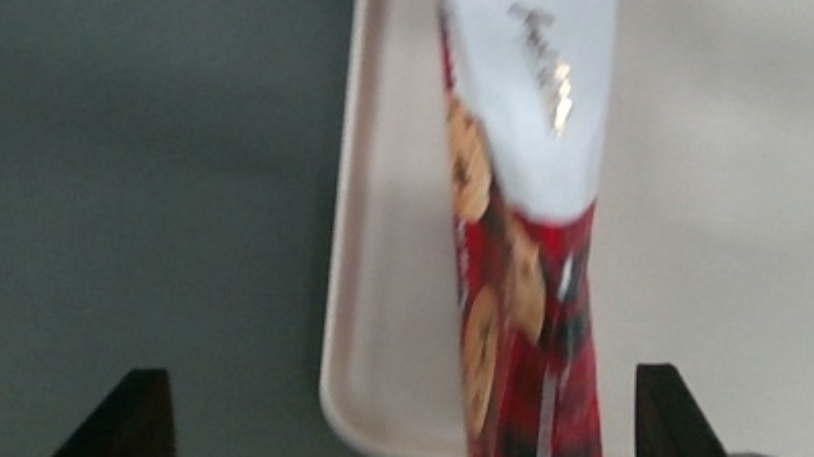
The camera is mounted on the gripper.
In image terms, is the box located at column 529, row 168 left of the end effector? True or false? false
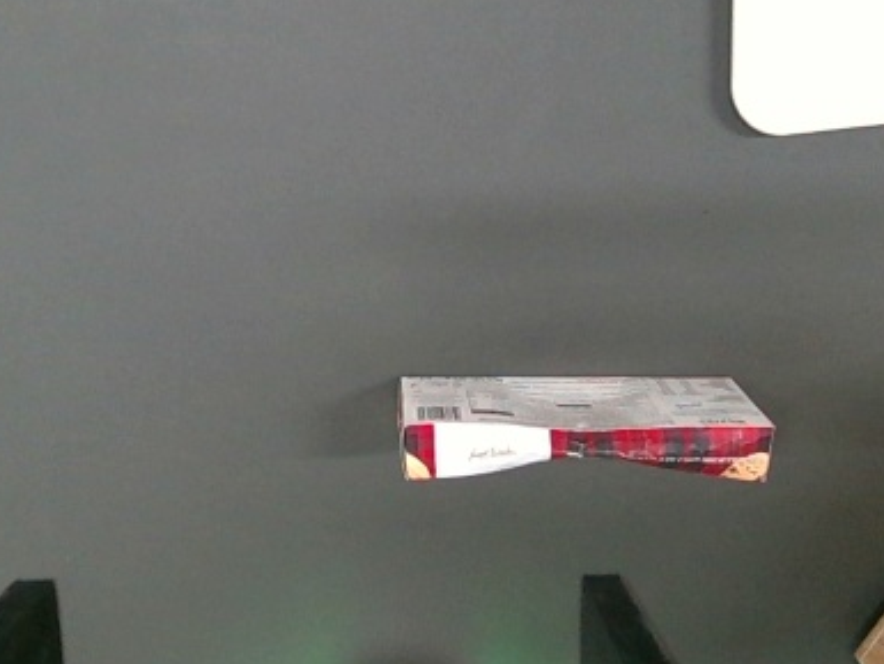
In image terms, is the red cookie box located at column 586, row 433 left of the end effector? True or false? false
